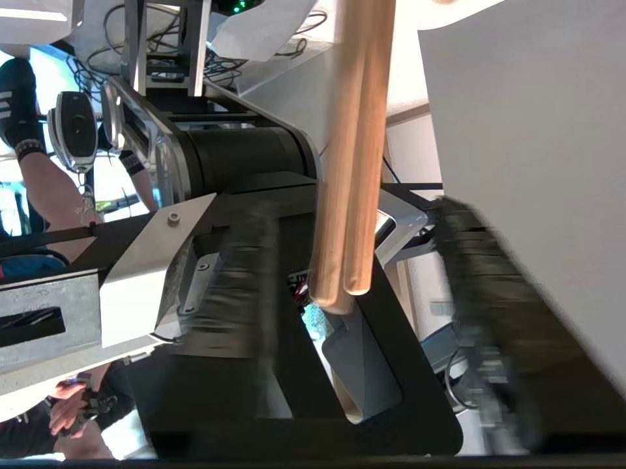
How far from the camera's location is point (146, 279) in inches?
13.25

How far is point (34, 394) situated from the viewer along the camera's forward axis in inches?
28.72

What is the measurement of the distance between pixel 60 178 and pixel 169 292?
94.7cm

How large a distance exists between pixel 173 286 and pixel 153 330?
0.255ft

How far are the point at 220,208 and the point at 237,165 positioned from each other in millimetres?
71

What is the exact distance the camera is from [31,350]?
368mm

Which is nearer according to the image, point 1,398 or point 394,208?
point 394,208

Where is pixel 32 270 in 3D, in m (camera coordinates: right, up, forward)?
(-0.200, -0.026, 0.298)

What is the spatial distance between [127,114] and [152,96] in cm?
8.1

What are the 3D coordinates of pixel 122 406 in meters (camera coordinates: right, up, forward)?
(-0.563, -0.506, 1.223)

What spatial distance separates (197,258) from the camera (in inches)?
14.41

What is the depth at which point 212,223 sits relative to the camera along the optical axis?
375 millimetres

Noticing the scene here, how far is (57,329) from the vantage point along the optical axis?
1.173ft

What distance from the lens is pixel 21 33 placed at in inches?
25.22

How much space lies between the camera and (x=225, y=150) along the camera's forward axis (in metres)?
0.445

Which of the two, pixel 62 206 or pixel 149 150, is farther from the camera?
pixel 62 206

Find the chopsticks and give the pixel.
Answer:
[352,169]

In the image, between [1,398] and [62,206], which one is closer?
[1,398]
